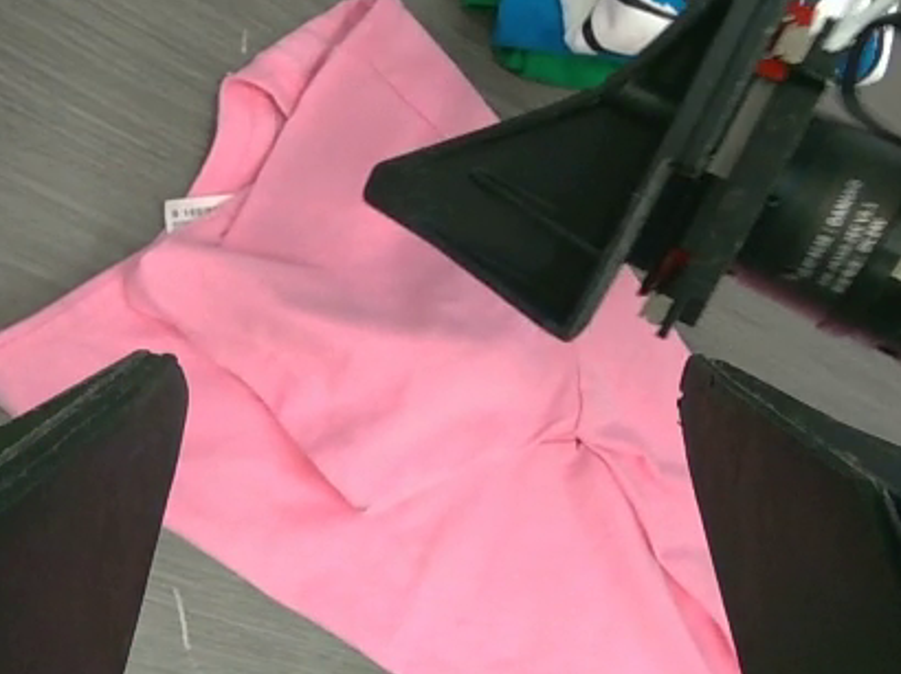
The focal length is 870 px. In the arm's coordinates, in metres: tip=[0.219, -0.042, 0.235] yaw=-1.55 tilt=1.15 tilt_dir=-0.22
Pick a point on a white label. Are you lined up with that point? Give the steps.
White label: at (187, 209)
Going straight down, the gripper lands at: (165, 426)
Error right in the image ≈ 0.002 m
Error up in the image ≈ 0.088 m
Image right, in the arm's axes = (cos(yaw), sin(yaw)) = (cos(-1.55), sin(-1.55)) = (0.021, -1.000)
Image up, in the arm's axes = (-sin(yaw), cos(yaw)) = (1.000, 0.021)
Move = error right * image right + error up * image up = 0.002 * (0.021, -1.000) + 0.088 * (1.000, 0.021) = (0.088, 0.000) m
Target = tip + move = (0.219, -0.042) + (0.088, 0.000) = (0.307, -0.042) m
Distance to move = sqrt(0.088^2 + 0.000^2) = 0.088 m
Lined up (within 0.02 m)? 0.088 >= 0.02, so no
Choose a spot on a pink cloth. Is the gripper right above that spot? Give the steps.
Pink cloth: at (455, 484)
Going straight down, the gripper lands at: (165, 426)
Error right in the image ≈ 0.132 m
Error up in the image ≈ -0.023 m
Image right, in the arm's axes = (cos(yaw), sin(yaw)) = (cos(-1.55), sin(-1.55)) = (0.021, -1.000)
Image up, in the arm's axes = (-sin(yaw), cos(yaw)) = (1.000, 0.021)
Move = error right * image right + error up * image up = 0.132 * (0.021, -1.000) + (-0.023) * (1.000, 0.021) = (-0.020, -0.132) m
Target = tip + move = (0.219, -0.042) + (-0.020, -0.132) = (0.199, -0.174) m
Distance to move = sqrt((-0.020)^2 + (-0.132)^2) = 0.134 m
Lined up (within 0.02 m)? 0.134 >= 0.02, so no
